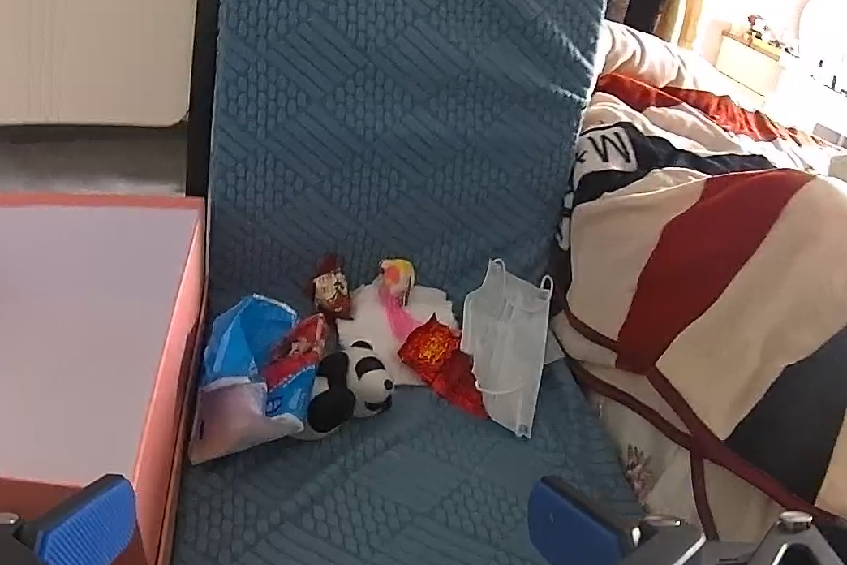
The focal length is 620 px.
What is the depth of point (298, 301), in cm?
61.6
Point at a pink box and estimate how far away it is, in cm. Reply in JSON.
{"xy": [7, 352], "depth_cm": 51.8}
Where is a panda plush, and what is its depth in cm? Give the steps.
Location: (354, 385)
Opposite edges: (323, 359), (349, 417)
Apparent size = √((349 − 323)² + (417 − 359)²) = 64 px
Physical size ≈ 5.2 cm
Depth = focal length × physical size / apparent size = 620 × 5.2 / 64 = 50.4 cm
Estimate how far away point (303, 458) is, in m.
0.477
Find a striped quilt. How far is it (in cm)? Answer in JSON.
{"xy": [746, 301], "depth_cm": 39.1}
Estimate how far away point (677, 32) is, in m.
1.466
